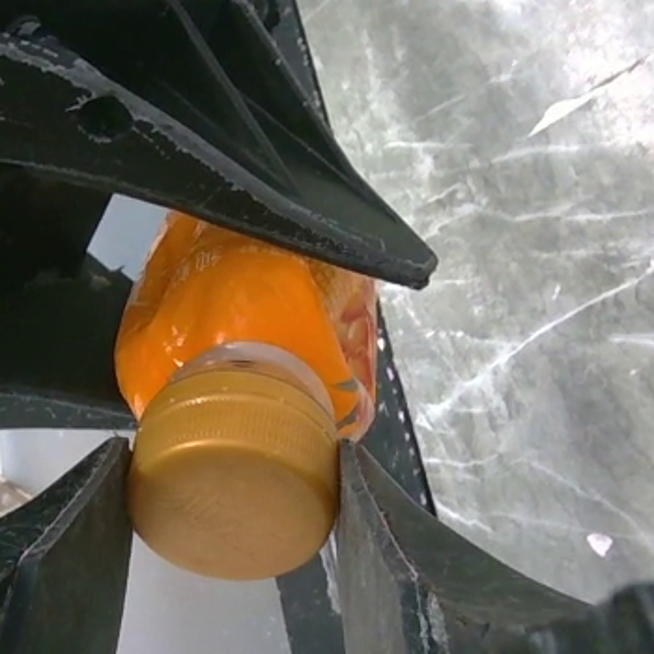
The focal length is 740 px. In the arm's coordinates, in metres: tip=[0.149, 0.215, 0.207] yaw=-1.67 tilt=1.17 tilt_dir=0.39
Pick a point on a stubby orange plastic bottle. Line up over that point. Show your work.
Stubby orange plastic bottle: pixel (243, 355)
Going straight down, the gripper lands at: (637, 440)
Error right in the image ~ 0.009 m (as if seen from straight overhead; perspective puts the point's pixel left of the landing spot)
Error up in the image ~ 0.020 m
Image right, in the arm's axes = (cos(yaw), sin(yaw)) = (cos(-1.67), sin(-1.67)) = (-0.099, -0.995)
Image up, in the arm's axes = (-sin(yaw), cos(yaw)) = (0.995, -0.099)
Move = error right * image right + error up * image up = 0.009 * (-0.099, -0.995) + 0.020 * (0.995, -0.099) = (0.019, -0.011) m
New position = tip + move = (0.149, 0.215) + (0.019, -0.011) = (0.168, 0.204) m
Distance to move = sqrt(0.019**2 + (-0.011)**2) = 0.022 m
Already lined up (within 0.02 m)? 0.022 >= 0.02, so no
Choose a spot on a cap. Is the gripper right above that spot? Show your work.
Cap: pixel (236, 445)
Going straight down, the gripper lands at: (637, 440)
Error right in the image ~ 0.018 m (as if seen from straight overhead; perspective puts the point's pixel left of the landing spot)
Error up in the image ~ 0.003 m
Image right, in the arm's axes = (cos(yaw), sin(yaw)) = (cos(-1.67), sin(-1.67)) = (-0.099, -0.995)
Image up, in the arm's axes = (-sin(yaw), cos(yaw)) = (0.995, -0.099)
Move = error right * image right + error up * image up = 0.018 * (-0.099, -0.995) + 0.003 * (0.995, -0.099) = (0.001, -0.018) m
New position = tip + move = (0.149, 0.215) + (0.001, -0.018) = (0.150, 0.197) m
Distance to move = sqrt(0.001**2 + (-0.018)**2) = 0.018 m
Lined up (within 0.02 m)? 0.018 < 0.02, so yes
